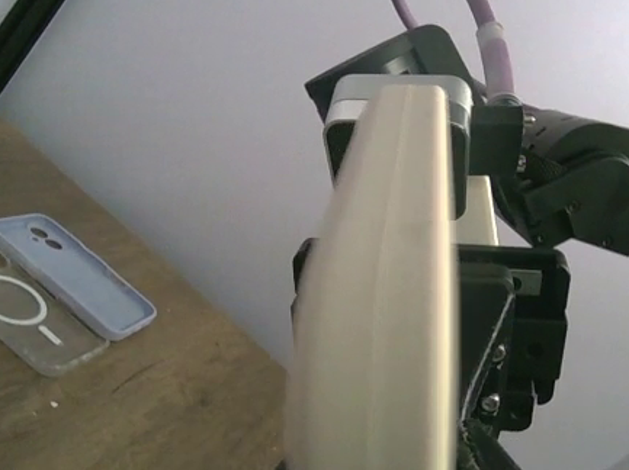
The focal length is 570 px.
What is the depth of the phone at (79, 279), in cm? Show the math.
Real span ≈ 15.6 cm
Endpoints: (7, 217), (137, 329)
Span in the image = √((137 − 7)² + (329 − 217)²) = 172 px
Distance from the camera = focal length × real span ÷ span in the image = 570 × 15.6 ÷ 172 = 51.7 cm
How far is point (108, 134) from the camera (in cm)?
72.3
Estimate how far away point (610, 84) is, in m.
0.641
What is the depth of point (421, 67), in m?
0.247
